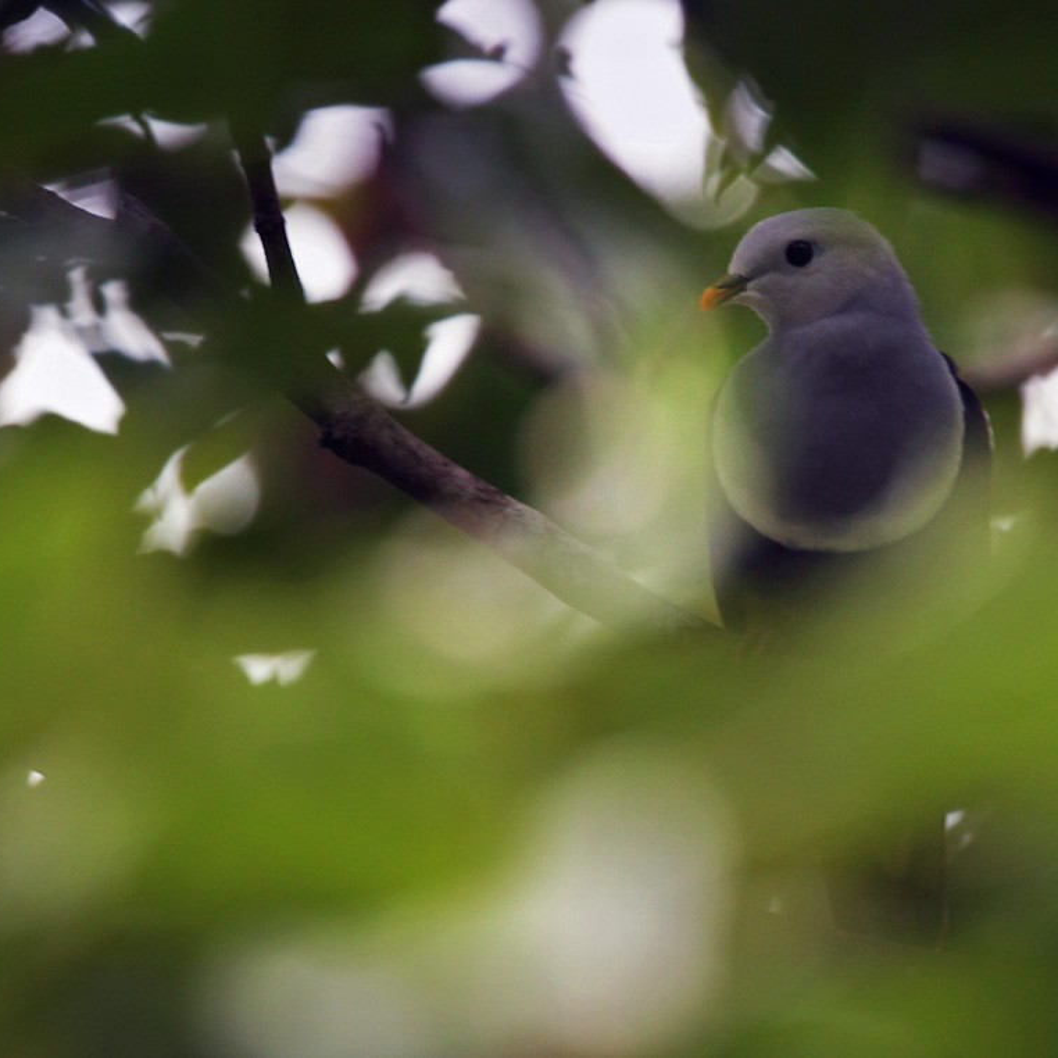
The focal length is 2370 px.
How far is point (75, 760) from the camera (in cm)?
44.6
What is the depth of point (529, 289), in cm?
90.9
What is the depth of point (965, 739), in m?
0.44
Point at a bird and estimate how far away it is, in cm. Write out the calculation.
Pixel: (839, 469)
Edge pixels: (811, 208), (889, 936)
Span in the image = √((889 - 811)² + (936 - 208)²) = 732 px
Actual span ≈ 31.9 cm
Distance from the camera = focal length · actual span / span in the image = 2370 · 31.9 / 732 = 103.3 cm
